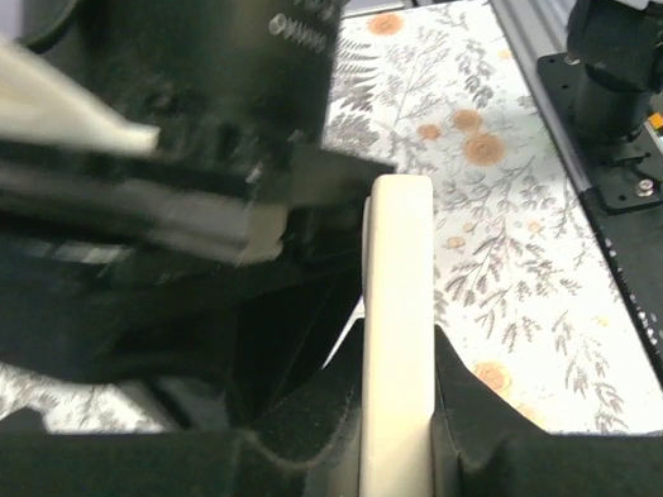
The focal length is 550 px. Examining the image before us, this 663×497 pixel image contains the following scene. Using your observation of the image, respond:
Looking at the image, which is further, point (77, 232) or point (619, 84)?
point (619, 84)

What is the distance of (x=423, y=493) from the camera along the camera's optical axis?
3.12 inches

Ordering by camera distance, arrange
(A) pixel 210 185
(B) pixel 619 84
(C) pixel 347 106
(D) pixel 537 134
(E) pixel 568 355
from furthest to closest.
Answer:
(C) pixel 347 106 > (D) pixel 537 134 > (B) pixel 619 84 > (E) pixel 568 355 > (A) pixel 210 185

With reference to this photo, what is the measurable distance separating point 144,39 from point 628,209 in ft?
1.421

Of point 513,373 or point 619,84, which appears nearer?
point 513,373

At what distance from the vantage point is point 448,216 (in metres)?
0.460

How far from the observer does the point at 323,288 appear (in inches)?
5.38

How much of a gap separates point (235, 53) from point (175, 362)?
50 mm

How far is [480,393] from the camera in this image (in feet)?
0.295

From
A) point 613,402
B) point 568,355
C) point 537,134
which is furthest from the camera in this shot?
point 537,134

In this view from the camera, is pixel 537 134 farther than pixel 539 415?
Yes

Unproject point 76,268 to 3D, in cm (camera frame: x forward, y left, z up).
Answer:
(6.5, 2.8, -0.2)

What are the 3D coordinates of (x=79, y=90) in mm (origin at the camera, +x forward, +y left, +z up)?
(94, 40, 25)

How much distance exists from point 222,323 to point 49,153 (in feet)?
0.139

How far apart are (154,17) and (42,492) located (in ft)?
0.248

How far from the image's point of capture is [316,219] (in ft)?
0.367

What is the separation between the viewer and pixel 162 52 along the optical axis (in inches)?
3.55

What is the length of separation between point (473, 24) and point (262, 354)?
56.9 cm

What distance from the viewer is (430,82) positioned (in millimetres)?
556

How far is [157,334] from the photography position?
8.4 centimetres

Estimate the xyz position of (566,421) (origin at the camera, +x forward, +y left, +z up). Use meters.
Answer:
(0.350, -0.161, -0.119)

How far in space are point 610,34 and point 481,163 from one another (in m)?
0.153

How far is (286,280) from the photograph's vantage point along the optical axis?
105 mm
